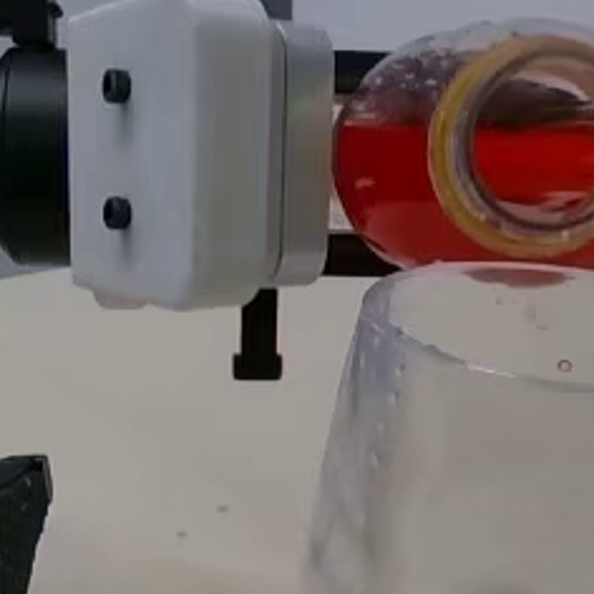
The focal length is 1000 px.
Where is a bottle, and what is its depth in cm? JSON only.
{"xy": [514, 139], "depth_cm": 16.9}
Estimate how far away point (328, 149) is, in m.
0.177
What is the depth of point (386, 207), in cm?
18.1
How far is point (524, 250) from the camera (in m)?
0.174
